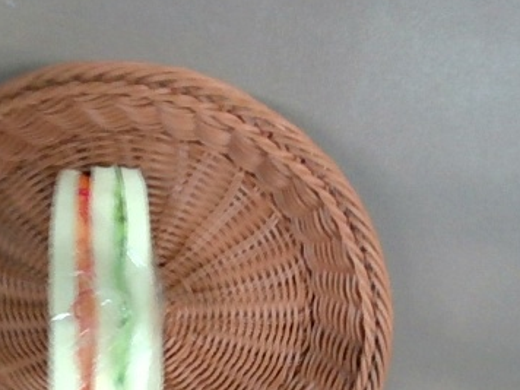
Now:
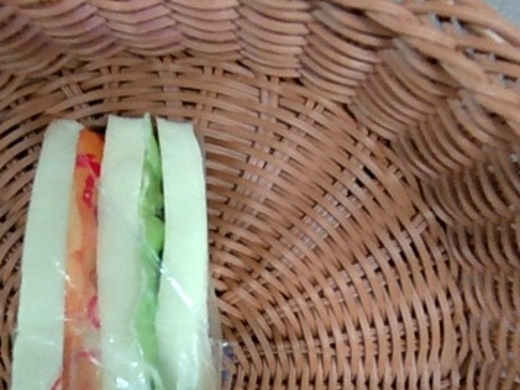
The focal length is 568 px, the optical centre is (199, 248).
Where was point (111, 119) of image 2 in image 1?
[94, 168]
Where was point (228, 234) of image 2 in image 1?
[164, 230]
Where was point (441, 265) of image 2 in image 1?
[290, 242]
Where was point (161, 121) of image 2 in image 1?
[122, 169]
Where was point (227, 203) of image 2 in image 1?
[162, 212]
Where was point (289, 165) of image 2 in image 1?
[196, 189]
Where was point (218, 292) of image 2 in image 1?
[161, 264]
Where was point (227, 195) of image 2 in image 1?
[161, 207]
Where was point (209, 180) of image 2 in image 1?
[151, 200]
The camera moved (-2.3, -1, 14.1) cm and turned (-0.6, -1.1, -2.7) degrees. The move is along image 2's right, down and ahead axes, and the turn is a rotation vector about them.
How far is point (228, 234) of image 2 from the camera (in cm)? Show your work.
In image 1: (164, 230)
Lens distortion: small
With the camera's turn undone = (164, 230) rotated by (0.6, 1.1, 2.7) degrees = (176, 223)
Shift in x = 176 - 228 = -52 px
Pixels from centre = 176 - 199 = -23 px
Depth = (focal length * move right - pixels from centre * move ahead) / shift = (568 * (-2.3) - (-23) * 14.1) / (-52) = (-1306.4 - (-324.3)) / (-52) = -982.1 / (-52) = 18.9 cm
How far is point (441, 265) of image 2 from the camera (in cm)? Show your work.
In image 1: (290, 242)
Lens distortion: small
With the camera's turn undone = (290, 242) rotated by (0.6, 1.1, 2.7) degrees = (302, 241)
Shift in x = 302 - 441 = -139 px
Pixels from centre = 302 - 199 = 103 px
Depth = (focal length * move right - pixels from centre * move ahead) / shift = (568 * (-2.3) - 103 * 14.1) / (-139) = (-1306.4 - 1452.3) / (-139) = -2758.7 / (-139) = 19.8 cm
